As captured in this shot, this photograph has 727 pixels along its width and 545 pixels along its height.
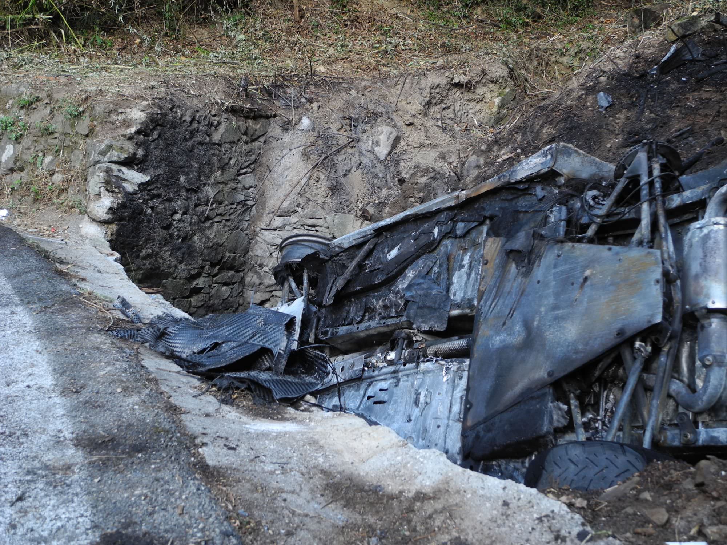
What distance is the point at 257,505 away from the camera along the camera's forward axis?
9.88 ft

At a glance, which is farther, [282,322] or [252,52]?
[252,52]

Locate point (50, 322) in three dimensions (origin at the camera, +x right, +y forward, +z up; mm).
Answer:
(-2569, 5227, -407)

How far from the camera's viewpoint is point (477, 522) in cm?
284

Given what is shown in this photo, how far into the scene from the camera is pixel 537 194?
509 centimetres

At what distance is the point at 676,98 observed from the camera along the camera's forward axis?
7871 millimetres

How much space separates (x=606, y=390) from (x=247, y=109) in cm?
752

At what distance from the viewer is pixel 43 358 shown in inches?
178

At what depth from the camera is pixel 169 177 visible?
8930 millimetres

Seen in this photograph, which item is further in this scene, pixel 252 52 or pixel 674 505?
pixel 252 52

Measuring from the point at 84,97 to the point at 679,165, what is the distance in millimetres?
7838

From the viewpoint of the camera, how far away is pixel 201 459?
339 cm

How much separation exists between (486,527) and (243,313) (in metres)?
4.02

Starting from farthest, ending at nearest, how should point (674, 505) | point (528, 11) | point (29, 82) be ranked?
point (528, 11) → point (29, 82) → point (674, 505)

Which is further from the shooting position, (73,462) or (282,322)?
(282,322)

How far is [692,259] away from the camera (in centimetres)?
376

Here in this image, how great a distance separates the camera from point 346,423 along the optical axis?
14.8 ft

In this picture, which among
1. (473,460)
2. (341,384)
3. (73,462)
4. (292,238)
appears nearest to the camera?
(73,462)

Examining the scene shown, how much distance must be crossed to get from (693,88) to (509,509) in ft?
22.6

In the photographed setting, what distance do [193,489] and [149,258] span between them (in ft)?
20.4

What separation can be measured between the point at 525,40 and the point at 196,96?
546cm

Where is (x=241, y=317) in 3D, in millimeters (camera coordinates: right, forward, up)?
(-1198, 6238, -443)

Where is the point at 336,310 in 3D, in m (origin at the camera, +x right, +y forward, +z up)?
(-0.29, 6.82, -0.40)
